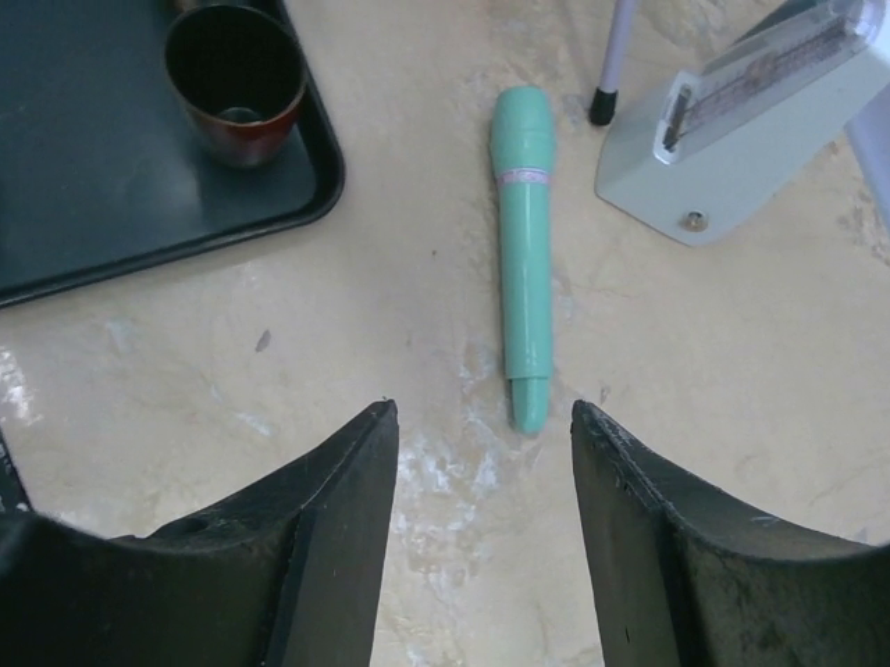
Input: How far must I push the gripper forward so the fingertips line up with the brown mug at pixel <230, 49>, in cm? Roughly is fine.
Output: 26 centimeters along the approach axis.
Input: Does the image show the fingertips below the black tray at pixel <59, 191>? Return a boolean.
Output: True.
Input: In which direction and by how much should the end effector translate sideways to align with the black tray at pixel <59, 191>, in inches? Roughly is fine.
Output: Estimate: 10 inches to the left.
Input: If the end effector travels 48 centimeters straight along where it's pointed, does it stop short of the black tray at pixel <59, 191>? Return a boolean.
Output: False
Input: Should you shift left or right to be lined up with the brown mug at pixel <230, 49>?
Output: The brown mug at pixel <230, 49>? left.
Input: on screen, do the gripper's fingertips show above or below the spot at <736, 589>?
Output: In the photo, the gripper's fingertips are above the spot at <736, 589>.
